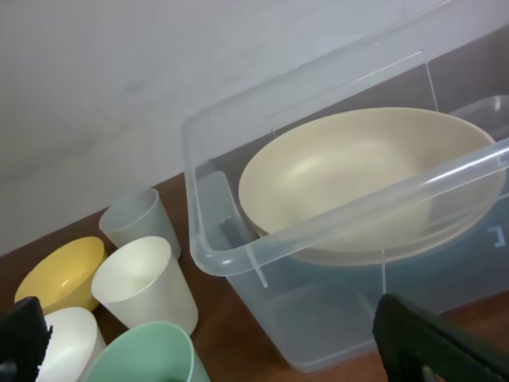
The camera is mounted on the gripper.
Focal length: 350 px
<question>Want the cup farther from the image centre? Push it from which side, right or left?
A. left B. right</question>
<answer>B. right</answer>
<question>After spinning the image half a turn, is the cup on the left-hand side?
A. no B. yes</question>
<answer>A. no</answer>
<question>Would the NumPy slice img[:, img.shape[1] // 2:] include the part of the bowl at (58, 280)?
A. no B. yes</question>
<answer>A. no</answer>
